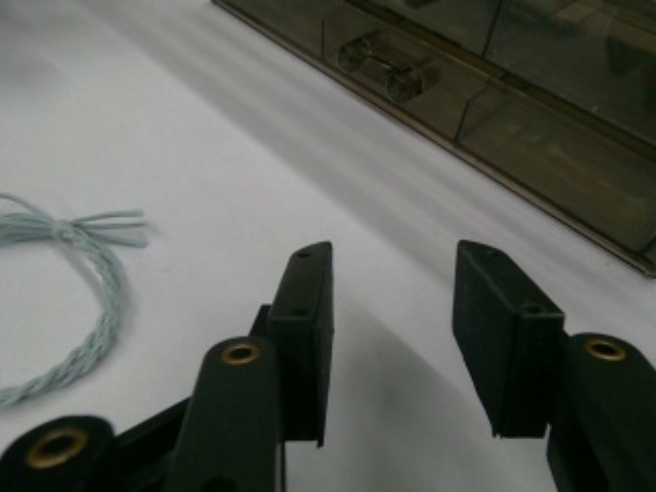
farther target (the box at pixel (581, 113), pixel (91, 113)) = pixel (91, 113)
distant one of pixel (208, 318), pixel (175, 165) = pixel (175, 165)
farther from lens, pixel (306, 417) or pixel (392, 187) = pixel (392, 187)
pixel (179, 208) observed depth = 14.6cm
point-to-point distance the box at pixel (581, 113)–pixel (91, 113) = 17.0cm
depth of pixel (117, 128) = 16.8cm
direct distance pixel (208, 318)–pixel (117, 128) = 8.9cm
